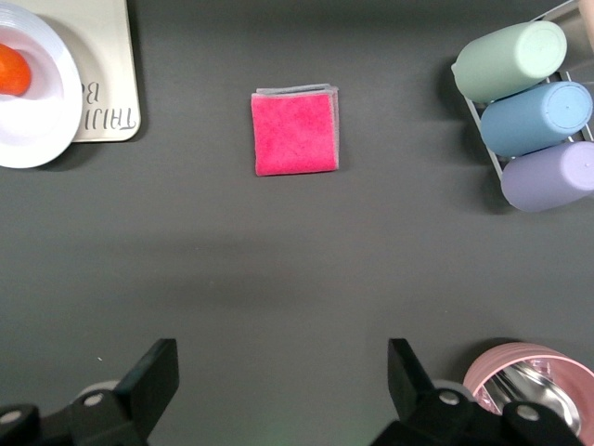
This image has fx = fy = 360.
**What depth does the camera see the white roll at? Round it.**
White roll not visible.

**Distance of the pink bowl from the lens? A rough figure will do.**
529 millimeters.

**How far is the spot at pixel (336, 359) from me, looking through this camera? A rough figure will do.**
599 millimeters.

